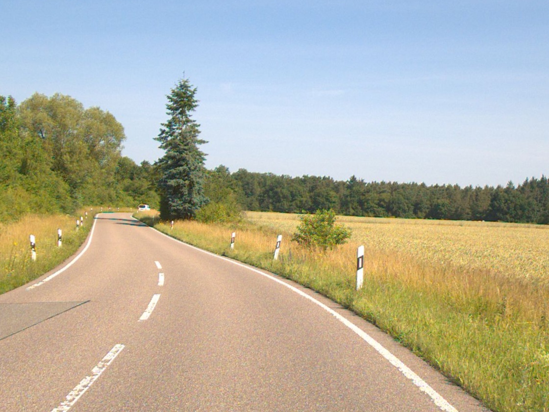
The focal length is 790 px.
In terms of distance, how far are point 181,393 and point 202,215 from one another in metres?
66.2

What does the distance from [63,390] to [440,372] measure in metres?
3.61

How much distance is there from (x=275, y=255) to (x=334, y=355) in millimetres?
17373

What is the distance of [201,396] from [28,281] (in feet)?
43.2

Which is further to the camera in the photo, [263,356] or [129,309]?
[129,309]

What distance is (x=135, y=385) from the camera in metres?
7.41

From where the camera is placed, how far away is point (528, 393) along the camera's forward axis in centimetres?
567

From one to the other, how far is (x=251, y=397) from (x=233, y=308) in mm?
6406

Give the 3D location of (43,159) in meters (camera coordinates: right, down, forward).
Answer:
(-21.83, -4.16, 76.02)

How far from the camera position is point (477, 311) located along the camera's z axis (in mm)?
12788

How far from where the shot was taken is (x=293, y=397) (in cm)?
688

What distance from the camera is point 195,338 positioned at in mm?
10131

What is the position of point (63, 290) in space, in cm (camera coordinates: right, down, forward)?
(-449, 171, 1709)

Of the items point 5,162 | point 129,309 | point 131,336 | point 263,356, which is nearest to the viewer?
point 263,356

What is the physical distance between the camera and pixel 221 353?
354 inches

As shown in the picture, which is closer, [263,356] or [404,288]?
[263,356]

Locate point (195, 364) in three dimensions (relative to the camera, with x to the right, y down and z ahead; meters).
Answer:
(-0.83, 1.59, 8.40)

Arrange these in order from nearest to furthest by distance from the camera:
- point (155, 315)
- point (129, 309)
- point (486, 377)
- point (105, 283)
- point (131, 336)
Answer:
point (486, 377) < point (131, 336) < point (155, 315) < point (129, 309) < point (105, 283)

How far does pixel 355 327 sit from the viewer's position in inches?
434

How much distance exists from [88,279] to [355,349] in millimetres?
12195

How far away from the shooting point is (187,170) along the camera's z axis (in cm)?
7795

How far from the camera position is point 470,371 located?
731cm

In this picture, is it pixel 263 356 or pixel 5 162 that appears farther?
pixel 5 162
